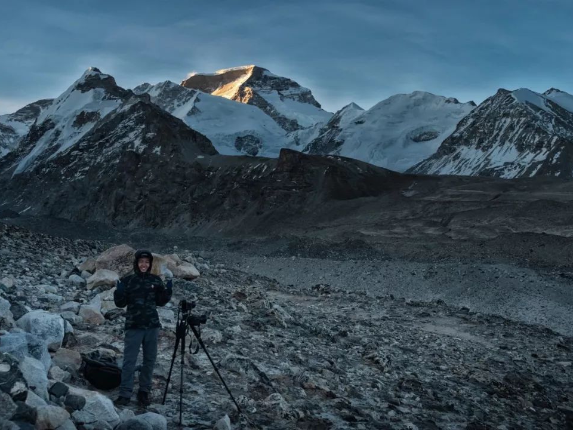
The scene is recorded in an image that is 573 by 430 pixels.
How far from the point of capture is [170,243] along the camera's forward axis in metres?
50.5

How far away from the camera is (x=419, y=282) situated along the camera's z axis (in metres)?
26.2

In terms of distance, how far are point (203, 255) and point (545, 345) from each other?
29707 mm

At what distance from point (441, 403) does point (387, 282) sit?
61.2ft

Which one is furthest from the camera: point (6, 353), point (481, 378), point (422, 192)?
point (422, 192)

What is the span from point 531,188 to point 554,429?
49.1m

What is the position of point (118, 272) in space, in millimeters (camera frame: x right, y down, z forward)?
(-4283, 1468, 13943)

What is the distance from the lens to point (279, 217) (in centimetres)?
5806

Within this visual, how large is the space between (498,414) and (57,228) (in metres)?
58.4

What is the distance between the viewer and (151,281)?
6.63 metres

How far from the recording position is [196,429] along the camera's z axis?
594 centimetres

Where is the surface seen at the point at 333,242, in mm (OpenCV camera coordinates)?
(3496, 2074, 41161)

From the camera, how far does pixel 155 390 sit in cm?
693

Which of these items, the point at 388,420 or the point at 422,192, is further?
the point at 422,192

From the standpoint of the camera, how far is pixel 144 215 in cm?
6945

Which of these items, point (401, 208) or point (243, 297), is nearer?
point (243, 297)

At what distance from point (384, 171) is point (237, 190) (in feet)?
60.3

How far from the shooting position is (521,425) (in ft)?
26.9

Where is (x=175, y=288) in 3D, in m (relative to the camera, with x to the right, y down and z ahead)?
(-2.85, 1.89, 14.04)

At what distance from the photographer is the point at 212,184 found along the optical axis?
6835 cm

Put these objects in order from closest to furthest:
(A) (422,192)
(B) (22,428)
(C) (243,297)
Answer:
(B) (22,428) < (C) (243,297) < (A) (422,192)

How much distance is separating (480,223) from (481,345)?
29.2 meters

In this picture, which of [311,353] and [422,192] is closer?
[311,353]
